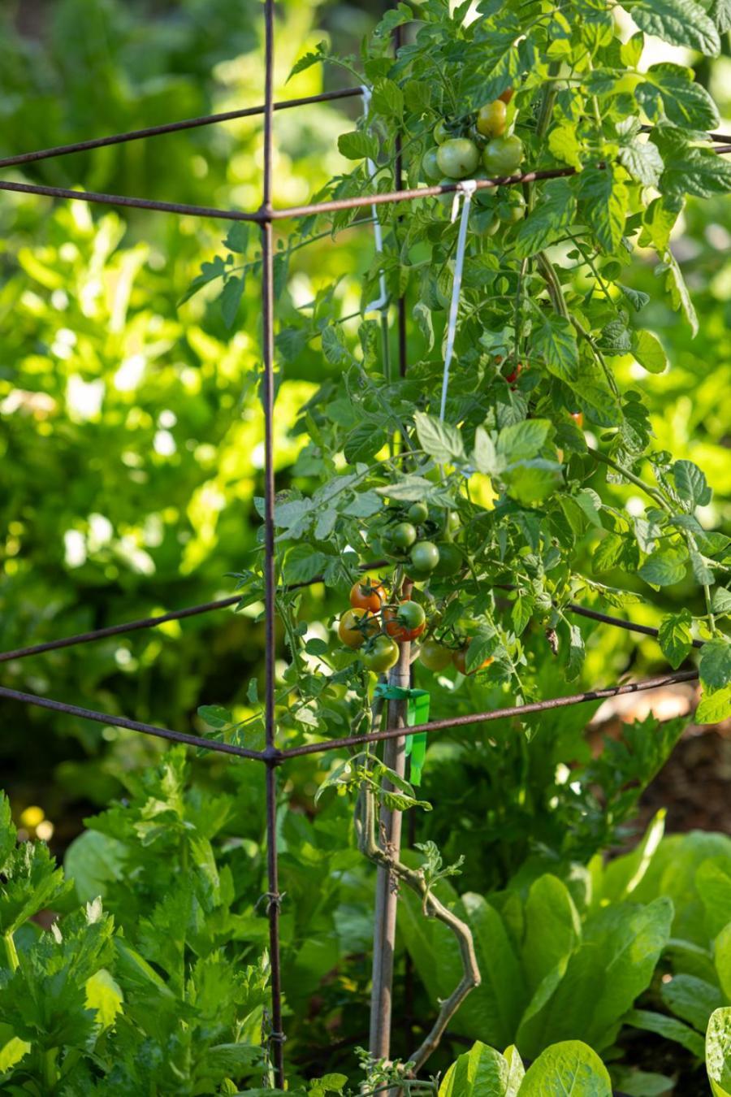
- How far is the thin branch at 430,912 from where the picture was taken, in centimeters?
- About 155.4 centimeters from the camera.
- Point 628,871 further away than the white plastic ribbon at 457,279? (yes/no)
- yes
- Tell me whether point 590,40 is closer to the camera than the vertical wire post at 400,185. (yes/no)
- yes
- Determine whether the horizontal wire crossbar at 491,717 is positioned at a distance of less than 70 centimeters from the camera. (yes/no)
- no
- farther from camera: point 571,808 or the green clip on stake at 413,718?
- Point 571,808 lies farther out.
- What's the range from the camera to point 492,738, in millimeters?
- 1998 millimeters.
